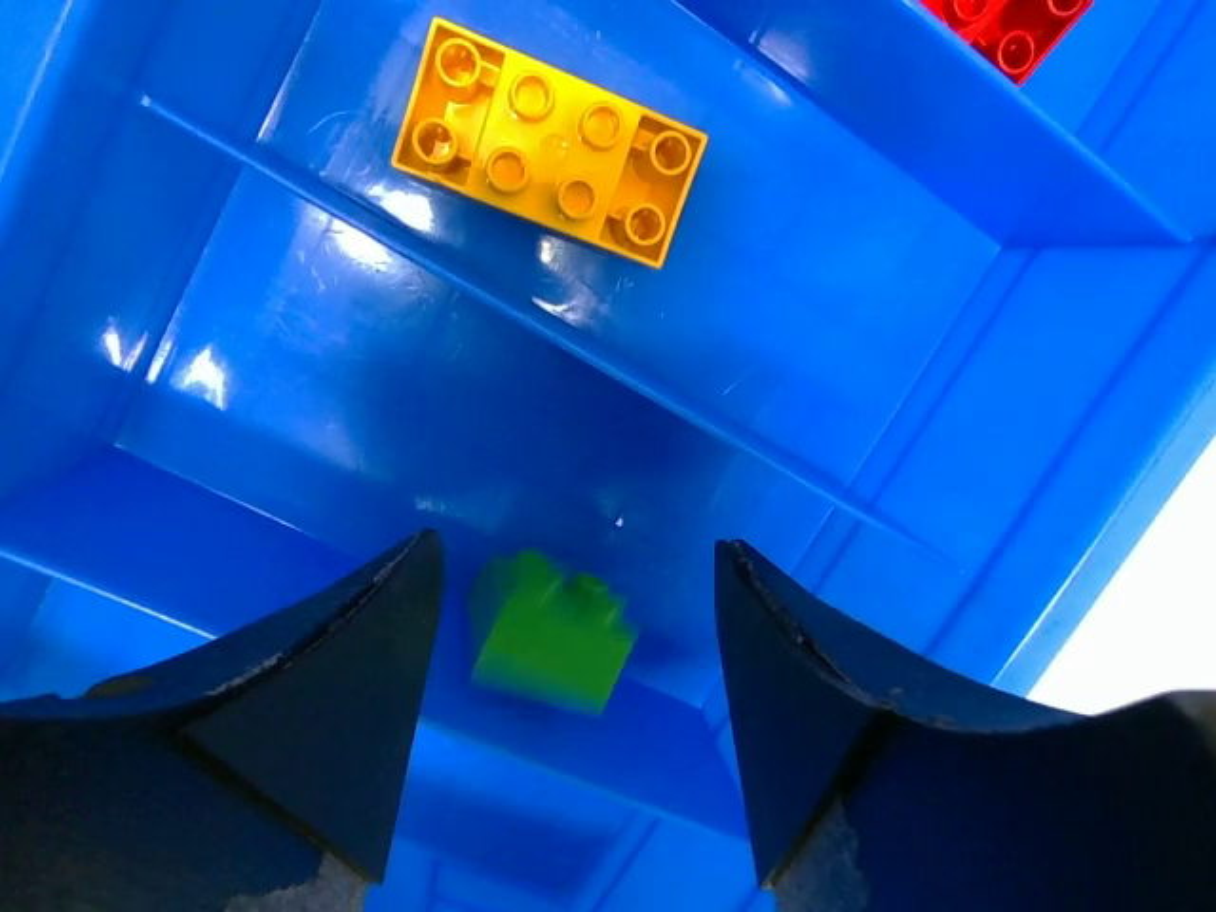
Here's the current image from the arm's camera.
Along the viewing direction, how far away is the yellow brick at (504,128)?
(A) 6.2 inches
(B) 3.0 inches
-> A
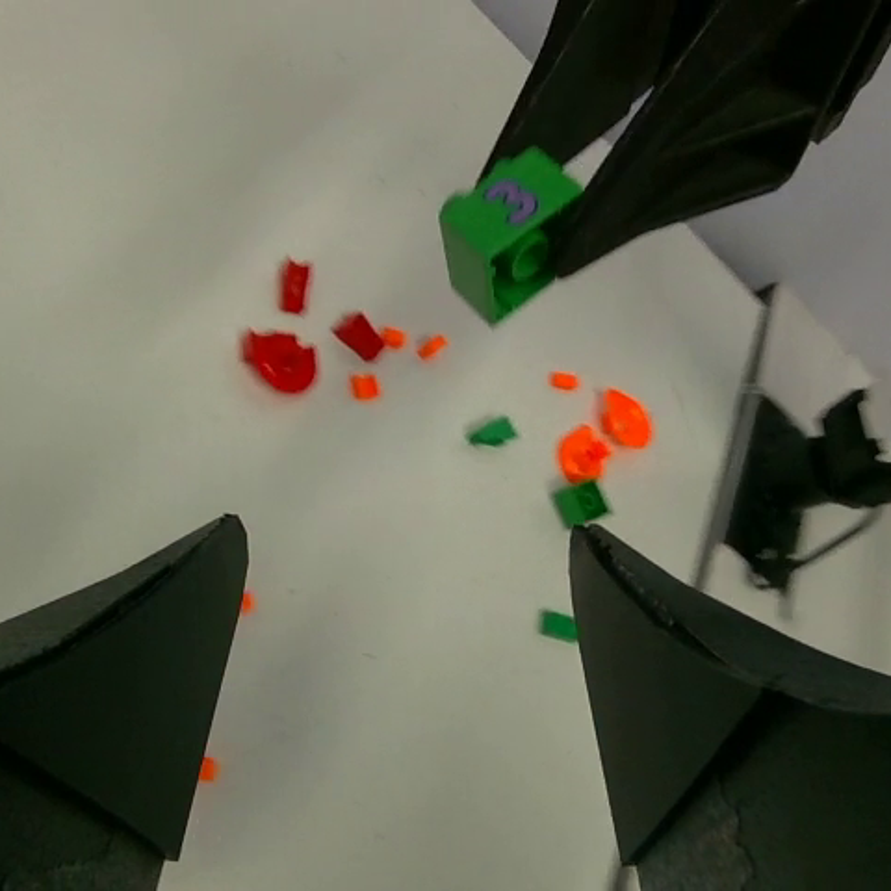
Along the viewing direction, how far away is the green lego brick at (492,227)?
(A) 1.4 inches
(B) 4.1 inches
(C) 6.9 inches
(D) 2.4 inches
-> C
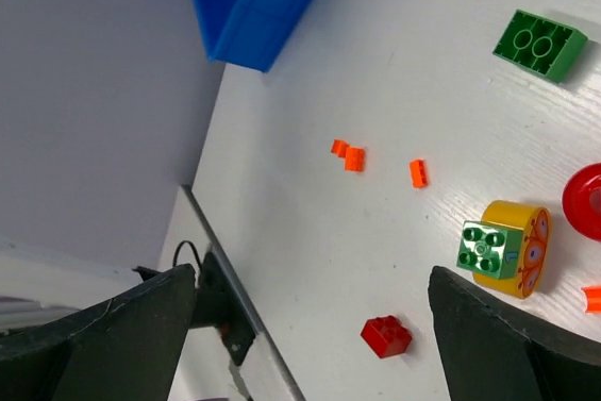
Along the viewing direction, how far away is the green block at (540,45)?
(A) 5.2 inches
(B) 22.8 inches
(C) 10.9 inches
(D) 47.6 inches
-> C
